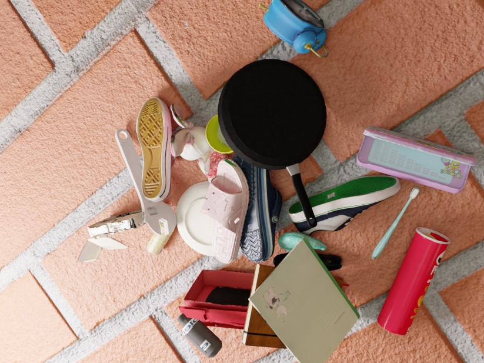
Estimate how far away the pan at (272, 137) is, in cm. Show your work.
Endpoints: (253, 62), (313, 226)
Real span ≈ 35.2 cm
Span in the image = √((313 - 253)² + (226 - 62)²) = 175 px
Focal length ≈ 540 px
Depth = focal length × real span / span in the image = 540 × 35.2 / 175 = 108.6 cm
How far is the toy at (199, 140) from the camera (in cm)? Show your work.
Endpoints: (171, 105), (209, 180)
Real span ≈ 18.3 cm
Span in the image = √((209 - 171)² + (180 - 105)²) = 84 px
Depth = focal length × real span / span in the image = 540 × 18.3 / 84 = 117.6 cm
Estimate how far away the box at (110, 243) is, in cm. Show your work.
Endpoints: (78, 260), (142, 212)
Real span ≈ 18.7 cm
Span in the image = √((142 - 78)² + (260 - 212)²) = 80 px
Depth = focal length × real span / span in the image = 540 × 18.7 / 80 = 126.2 cm
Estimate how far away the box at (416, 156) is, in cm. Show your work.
Endpoints: (361, 145), (468, 175)
Real span ≈ 21.7 cm
Span in the image = √((468 - 361)² + (175 - 145)²) = 111 px
Depth = focal length × real span / span in the image = 540 × 21.7 / 111 = 105.6 cm
